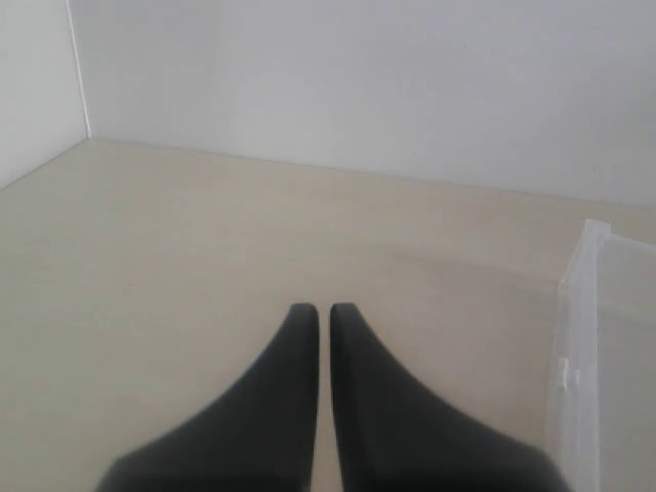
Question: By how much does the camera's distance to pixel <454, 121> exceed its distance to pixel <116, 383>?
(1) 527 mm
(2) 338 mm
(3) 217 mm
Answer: (3) 217 mm

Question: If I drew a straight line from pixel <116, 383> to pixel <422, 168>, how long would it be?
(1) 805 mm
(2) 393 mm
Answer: (2) 393 mm

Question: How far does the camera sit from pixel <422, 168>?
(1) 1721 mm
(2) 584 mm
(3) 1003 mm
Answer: (2) 584 mm

